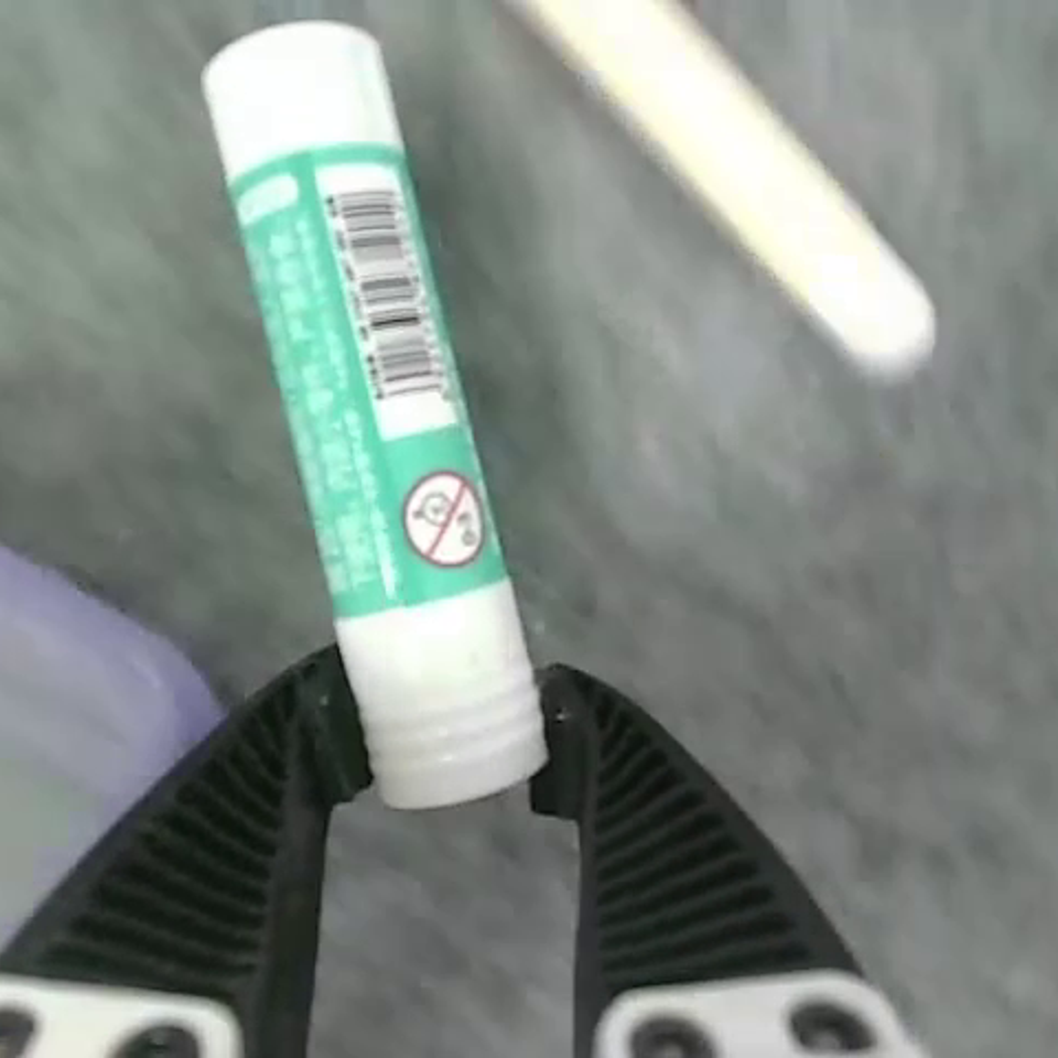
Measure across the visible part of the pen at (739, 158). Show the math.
Real span ≈ 1.4 cm
Endpoints: (695, 200), (780, 120)
Apparent span = √((780 − 695)² + (200 − 120)²) = 117 px
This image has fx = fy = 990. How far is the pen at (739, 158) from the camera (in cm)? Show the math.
Distance from the camera = focal length × real span / apparent span = 990 × 1.4 / 117 = 11.8 cm
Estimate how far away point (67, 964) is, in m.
0.078
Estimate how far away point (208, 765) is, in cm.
10.2
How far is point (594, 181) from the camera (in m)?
0.123
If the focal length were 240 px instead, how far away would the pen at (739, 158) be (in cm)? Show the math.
Distance from the camera = focal length × real span / apparent span = 240 × 1.4 / 117 = 2.9 cm
